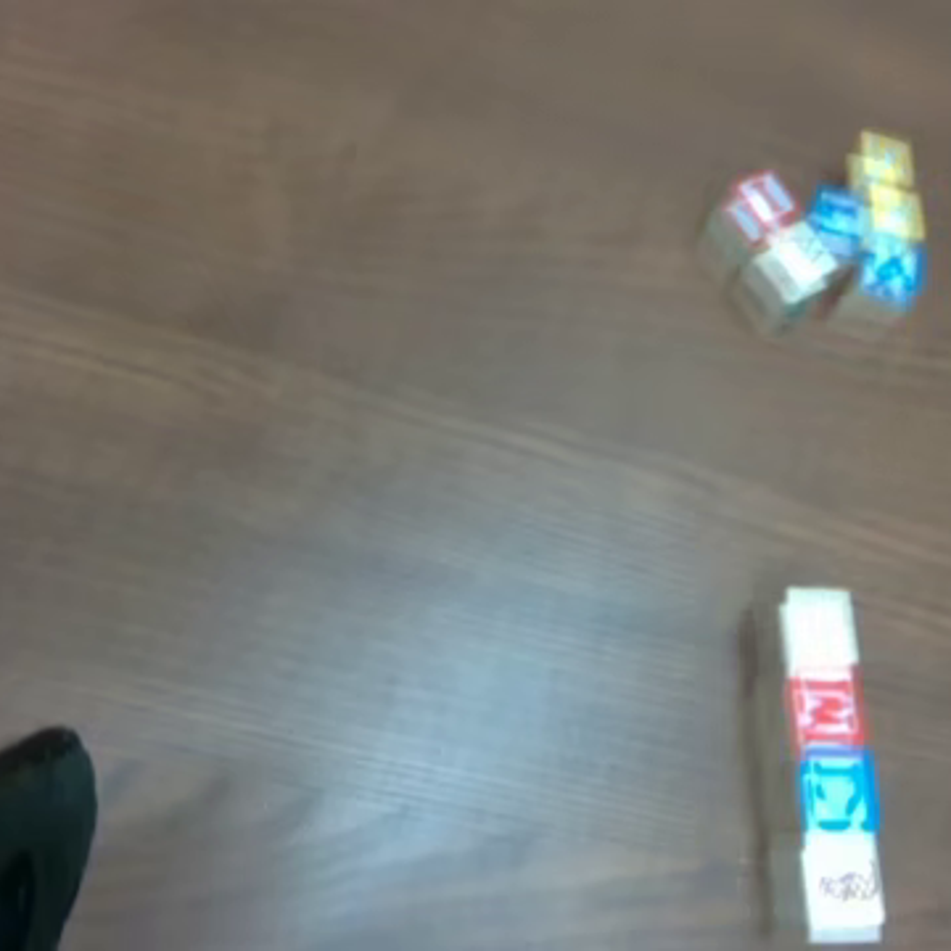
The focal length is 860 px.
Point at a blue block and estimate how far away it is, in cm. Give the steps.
Location: (838, 775)
Opposite edges: (841, 748), (841, 830)
Size in the image = 830 - 748 = 82 px
True size ≈ 2.9 cm
Distance = focal length · true size / size in the image = 860 · 2.9 / 82 = 30.4 cm
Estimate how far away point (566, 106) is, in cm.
47.0
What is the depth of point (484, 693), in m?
0.33
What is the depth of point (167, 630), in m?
0.31
